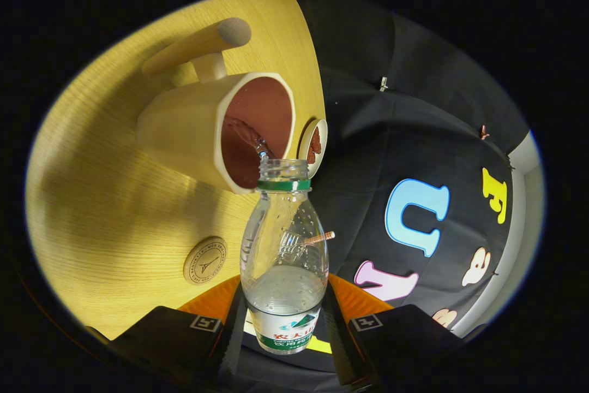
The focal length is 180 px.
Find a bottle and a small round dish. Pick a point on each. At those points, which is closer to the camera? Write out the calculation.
Bottle: pixel (284, 257), depth: about 9.4 cm
Small round dish: pixel (318, 123), depth: about 48.8 cm
Comparison: 9.4 < 48.8
Answer: bottle
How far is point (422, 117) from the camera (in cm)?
60.1
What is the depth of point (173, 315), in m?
0.059
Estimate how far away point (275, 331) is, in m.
0.099
